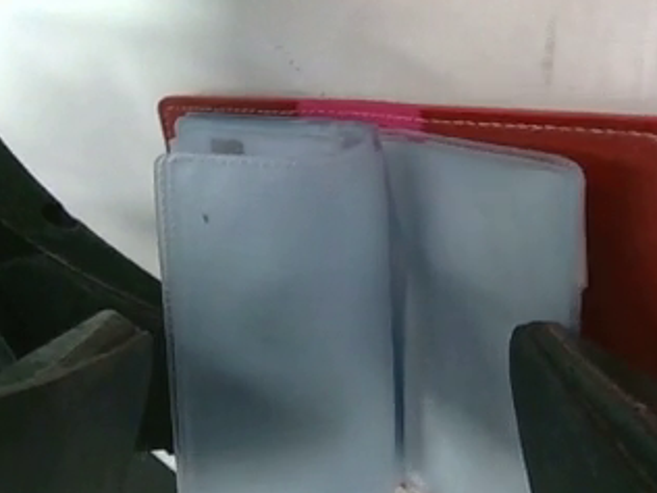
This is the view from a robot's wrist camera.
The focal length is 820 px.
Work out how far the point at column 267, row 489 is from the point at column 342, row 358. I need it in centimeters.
I get 3.4 centimeters.
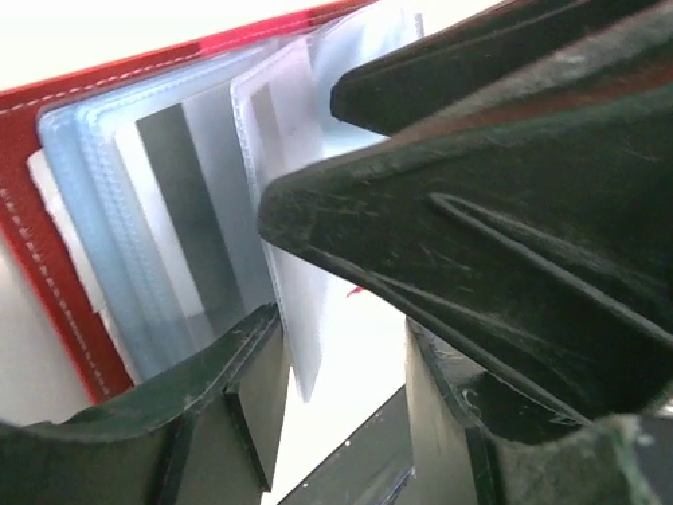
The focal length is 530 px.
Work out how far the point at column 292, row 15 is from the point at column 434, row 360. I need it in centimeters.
I get 11.2 centimeters.
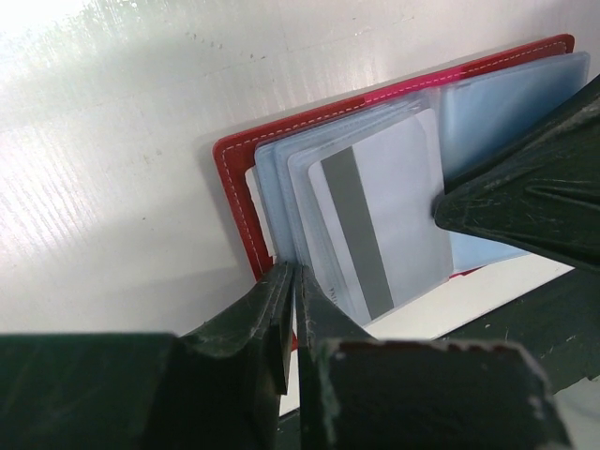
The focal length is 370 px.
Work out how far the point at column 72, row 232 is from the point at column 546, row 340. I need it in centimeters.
I get 30.4 centimeters.
